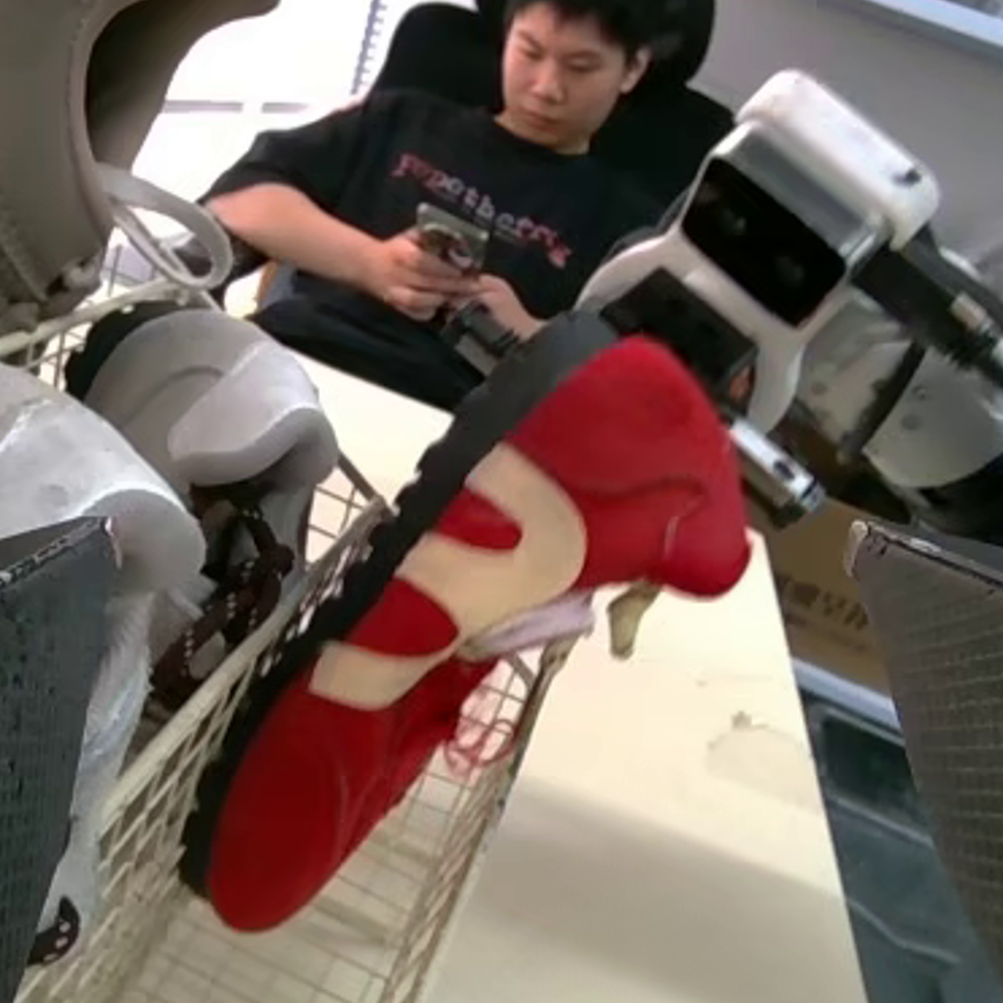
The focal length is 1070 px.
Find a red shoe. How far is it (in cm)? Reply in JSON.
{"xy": [585, 474], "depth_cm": 21.9}
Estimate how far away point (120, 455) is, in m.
0.16
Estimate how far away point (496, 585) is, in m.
0.22
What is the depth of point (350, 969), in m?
0.34
